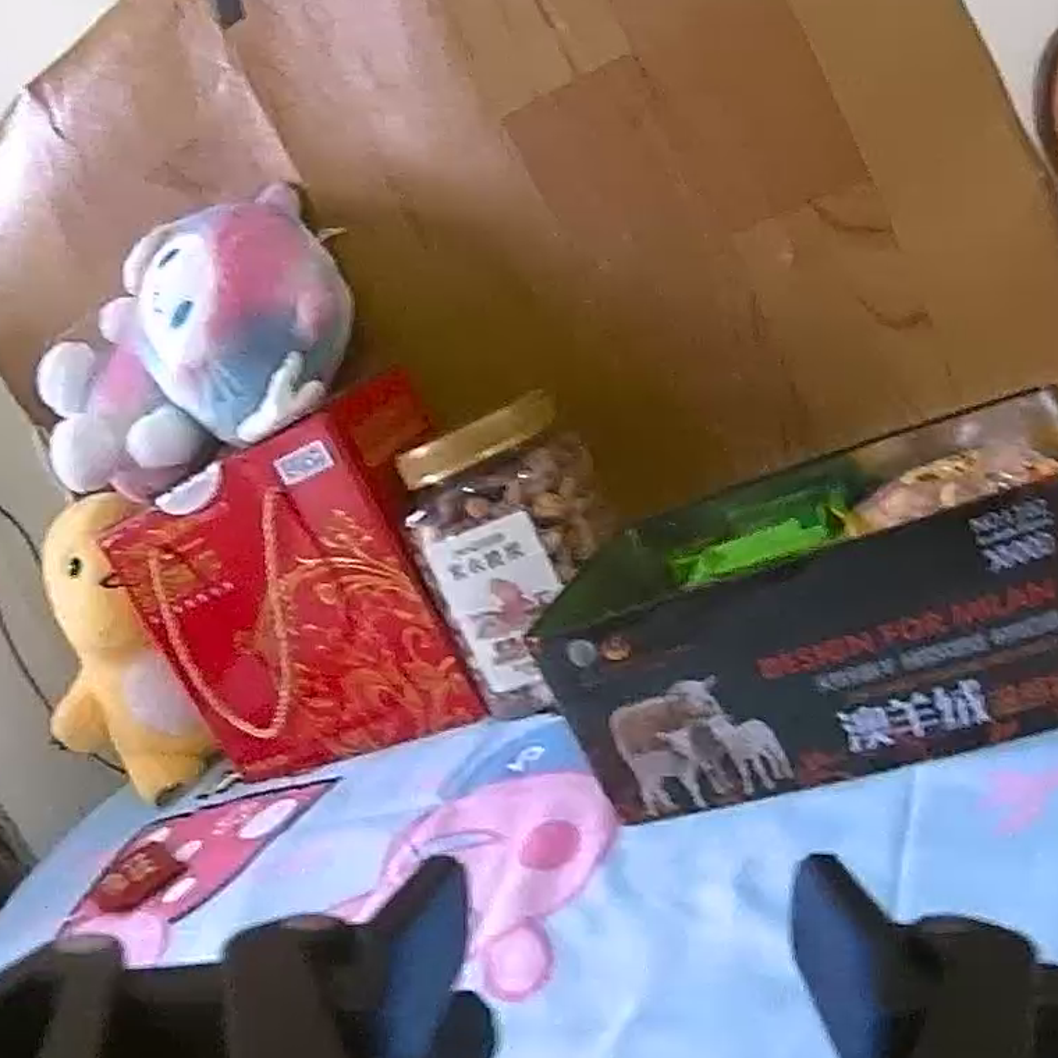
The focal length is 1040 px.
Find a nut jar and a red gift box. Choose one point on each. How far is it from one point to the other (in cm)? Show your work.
Nut jar: at (510, 514), depth ≈ 51.1 cm
Red gift box: at (286, 602), depth ≈ 57.4 cm
Gap across the image ≈ 14.3 cm
Depth gap = 57.4 - 51.1 = 6.3 cm
Straight-line distance = √(gap across the image² + depth gap²) = √(14.3² + 6.3²) = 15.6 cm
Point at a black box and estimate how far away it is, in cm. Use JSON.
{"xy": [966, 627], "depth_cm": 31.2}
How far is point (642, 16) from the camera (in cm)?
49.5
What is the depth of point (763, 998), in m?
0.271
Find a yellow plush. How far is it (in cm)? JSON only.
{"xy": [123, 702], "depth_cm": 66.4}
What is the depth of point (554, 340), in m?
0.604
